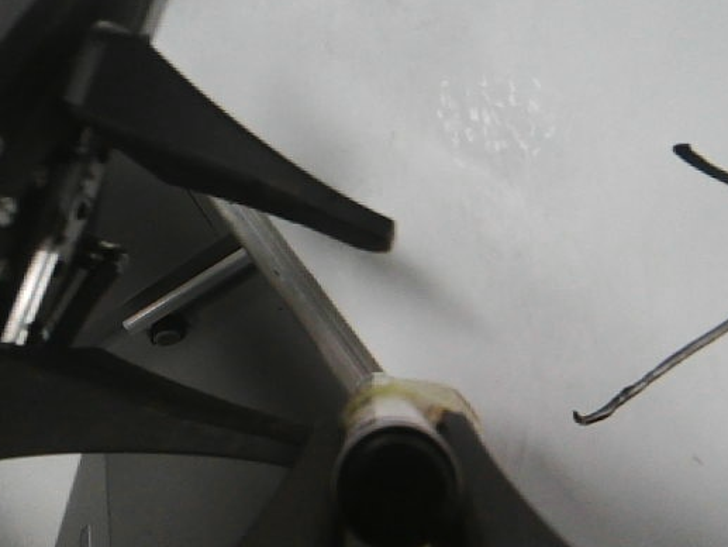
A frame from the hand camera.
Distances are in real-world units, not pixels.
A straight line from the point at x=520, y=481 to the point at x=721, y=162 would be 5 in long.
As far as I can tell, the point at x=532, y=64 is 9 in from the camera.
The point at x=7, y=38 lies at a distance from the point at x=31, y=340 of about 3 in.
